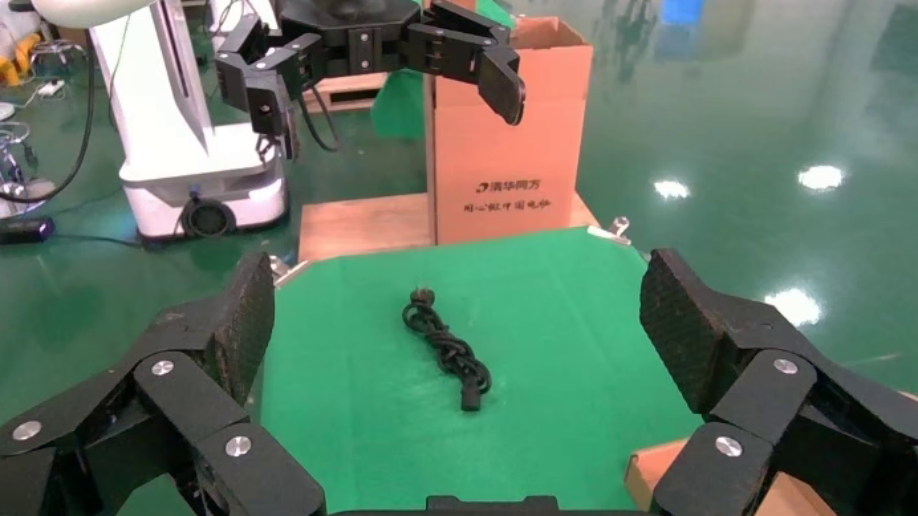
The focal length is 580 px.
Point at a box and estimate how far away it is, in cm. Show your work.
Pixel: (500, 166)
Endpoints: (429, 133), (581, 126)
Size in the image = √((581 − 429)² + (133 − 126)²) = 152 px
Actual size ≈ 41.3 cm
Depth = focal length × actual size ÷ size in the image = 580 × 41.3 ÷ 152 = 157.6 cm
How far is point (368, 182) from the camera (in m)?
2.694
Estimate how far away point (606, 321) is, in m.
0.835
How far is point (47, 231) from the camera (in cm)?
254.1
